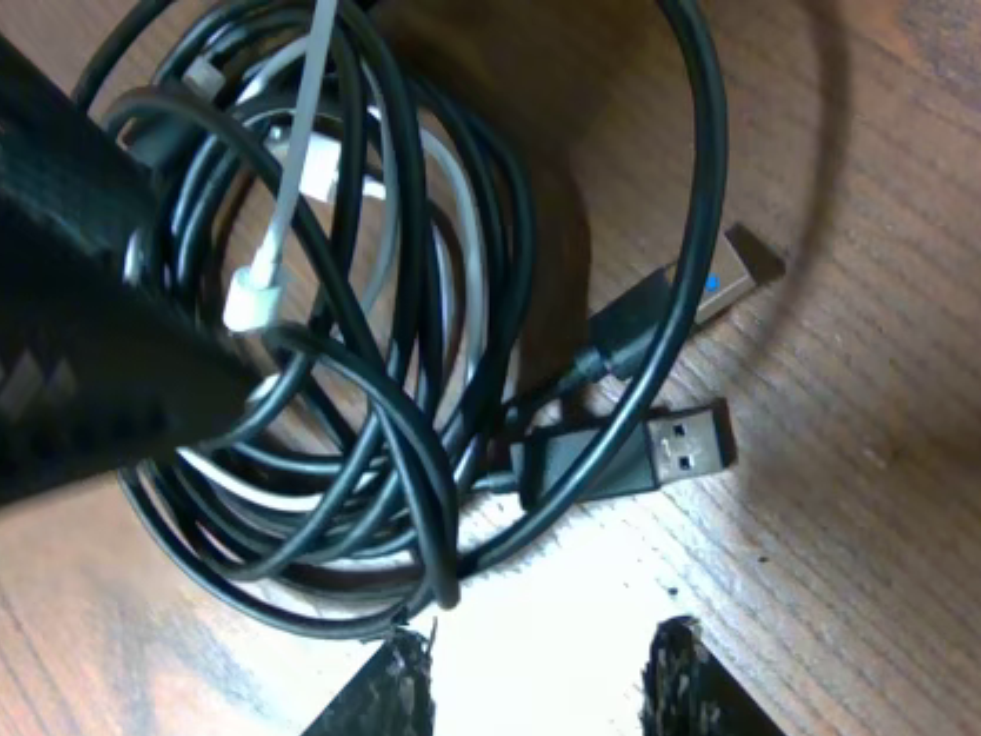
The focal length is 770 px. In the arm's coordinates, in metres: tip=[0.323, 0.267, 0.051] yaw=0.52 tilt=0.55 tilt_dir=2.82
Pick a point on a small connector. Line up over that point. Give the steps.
Small connector: pixel (676, 450)
Going straight down, the gripper lands at: (640, 591)
Error right in the image: about 0.007 m
Error up in the image: about 0.028 m
Image right, in the arm's axes = (cos(yaw), sin(yaw)) = (cos(0.52), sin(0.52)) = (0.868, 0.497)
Image up, in the arm's axes = (-sin(yaw), cos(yaw)) = (-0.497, 0.868)
Move = error right * image right + error up * image up = 0.007 * (0.868, 0.497) + 0.028 * (-0.497, 0.868) = (-0.008, 0.028) m
New position = tip + move = (0.323, 0.267) + (-0.008, 0.028) = (0.315, 0.295) m
Length of the move = sqrt((-0.008)^2 + 0.028^2) = 0.029 m
Lined up already (within 0.02 m)? 0.029 >= 0.02, so no
